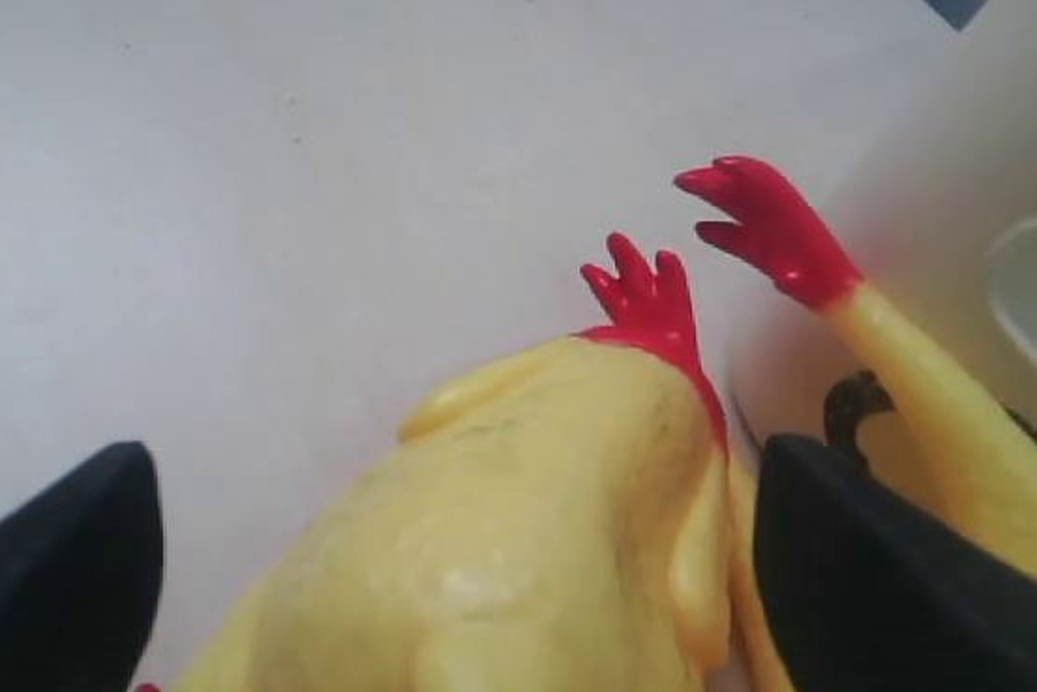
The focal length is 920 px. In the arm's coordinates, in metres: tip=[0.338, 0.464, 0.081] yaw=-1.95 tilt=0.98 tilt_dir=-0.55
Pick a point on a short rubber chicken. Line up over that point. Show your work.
Short rubber chicken: at (514, 586)
Spot straight below the gripper: (418, 548)
Error right in the picture ≈ 0.012 m
Error up in the picture ≈ -0.007 m
Picture right, in the arm's axes = (cos(yaw), sin(yaw)) = (cos(-1.95), sin(-1.95)) = (-0.370, -0.929)
Picture up, in the arm's axes = (-sin(yaw), cos(yaw)) = (0.929, -0.370)
Move = error right × picture right + error up × picture up = 0.012 × (-0.370, -0.929) + (-0.007) × (0.929, -0.370) = (-0.011, -0.009) m
Goal = tip + move = (0.338, 0.464) + (-0.011, -0.009) = (0.327, 0.455) m
Length of the move = √((-0.011)² + (-0.009)²) = 0.014 m
Lined up before moving (within 0.02 m)? 0.014 < 0.02, so yes
